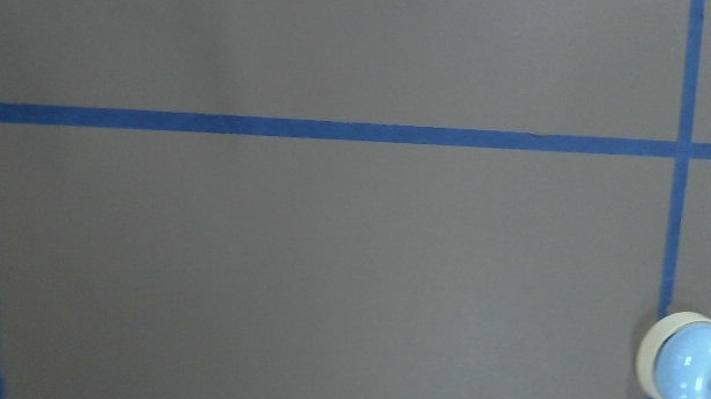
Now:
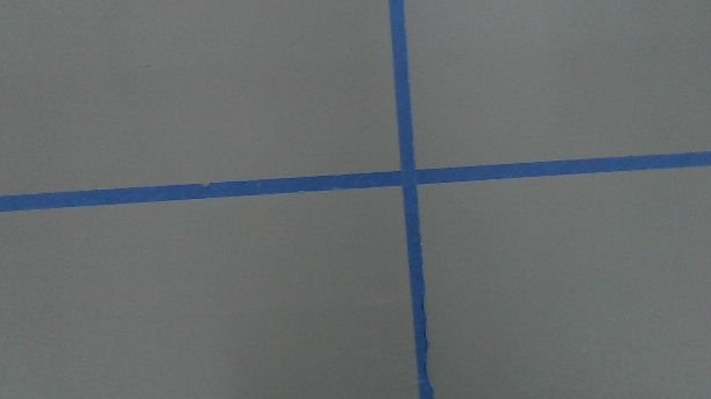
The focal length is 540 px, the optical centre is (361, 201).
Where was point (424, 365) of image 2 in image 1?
out of view
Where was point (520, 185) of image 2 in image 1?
[95, 137]
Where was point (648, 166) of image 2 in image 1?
[278, 135]
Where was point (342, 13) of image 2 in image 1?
out of view
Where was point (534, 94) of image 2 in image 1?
[124, 15]
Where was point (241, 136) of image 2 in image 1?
out of view
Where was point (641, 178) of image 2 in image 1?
[267, 148]
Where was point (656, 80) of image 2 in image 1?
[302, 21]
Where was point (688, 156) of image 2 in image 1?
[334, 128]
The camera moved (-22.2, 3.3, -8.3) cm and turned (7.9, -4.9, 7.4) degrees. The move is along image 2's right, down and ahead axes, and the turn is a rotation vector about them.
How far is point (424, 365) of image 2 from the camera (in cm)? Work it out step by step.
In image 1: out of view, so can't triangulate
Estimated depth ≈ 36.7 cm
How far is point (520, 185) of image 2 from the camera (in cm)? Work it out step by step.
In image 1: (95, 137)
Lens distortion: small
With the camera's turn undone = (95, 137) rotated by (-7.9, 4.9, -7.4) degrees = (150, 243)
Disparity in x = 150 − 520 = -370 px
Pixels from centre = 150 − 361 = -211 px
Depth = (focal length × move right − pixels from centre × move ahead) ÷ disparity = (540 × (-22.2) − (-211) × (-8.3)) ÷ (-370) = (-11988 − 1751.3) ÷ (-370) = -13739.3 ÷ (-370) = 37.1 cm
